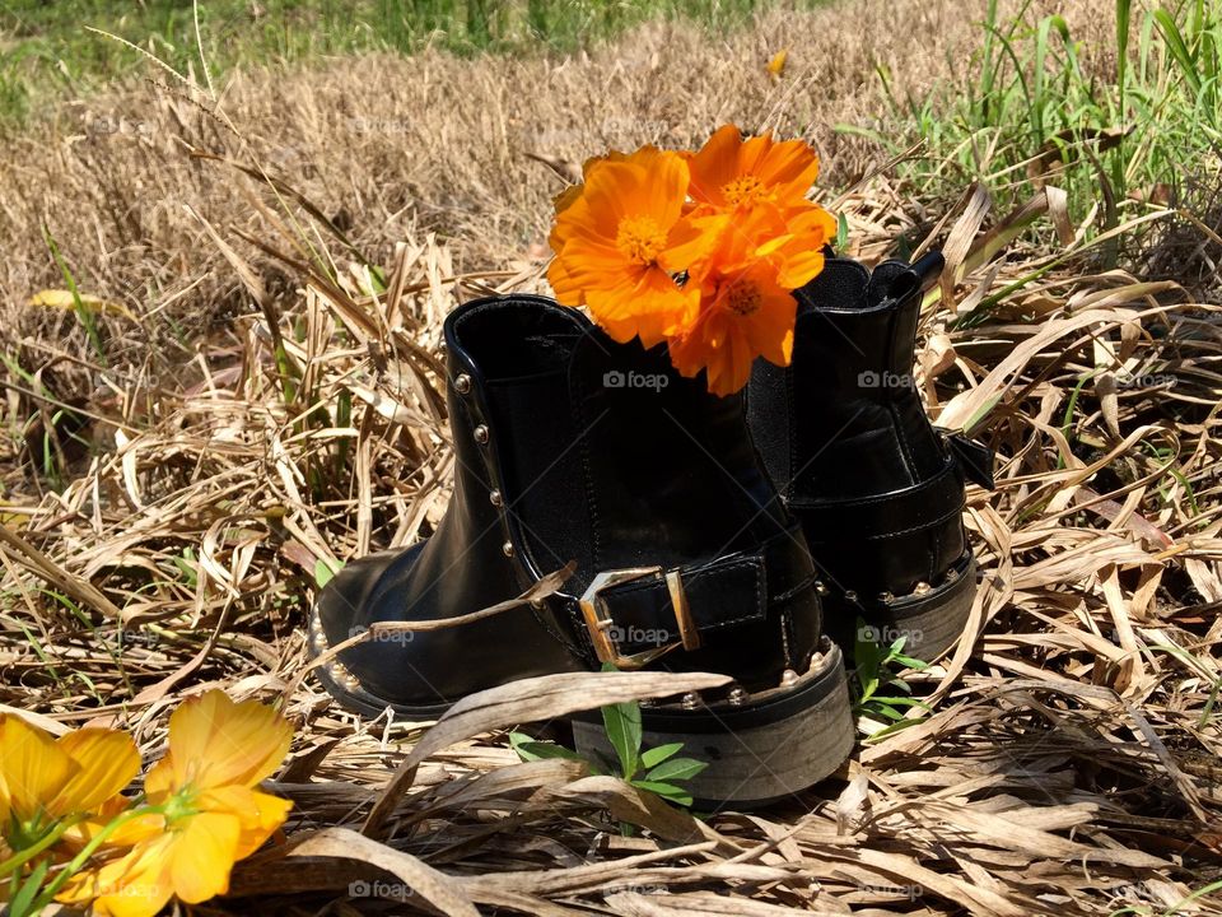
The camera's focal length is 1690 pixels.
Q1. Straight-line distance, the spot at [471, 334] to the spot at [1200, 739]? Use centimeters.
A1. Roughly 34.7 centimetres in a straight line.

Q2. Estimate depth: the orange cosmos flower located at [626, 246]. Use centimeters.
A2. 61.1 centimetres from the camera.

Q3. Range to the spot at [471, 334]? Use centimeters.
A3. That's 67.1 centimetres.

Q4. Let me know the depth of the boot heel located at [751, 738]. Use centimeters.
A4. 65.4 centimetres or so.

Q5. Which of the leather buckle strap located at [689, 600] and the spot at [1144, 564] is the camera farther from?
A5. The more distant is the spot at [1144, 564].

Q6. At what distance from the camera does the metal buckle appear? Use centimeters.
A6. About 64.6 centimetres.

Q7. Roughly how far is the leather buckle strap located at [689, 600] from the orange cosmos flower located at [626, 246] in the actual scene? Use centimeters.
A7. Somewhere around 13.6 centimetres.

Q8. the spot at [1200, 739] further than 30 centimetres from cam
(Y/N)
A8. Y

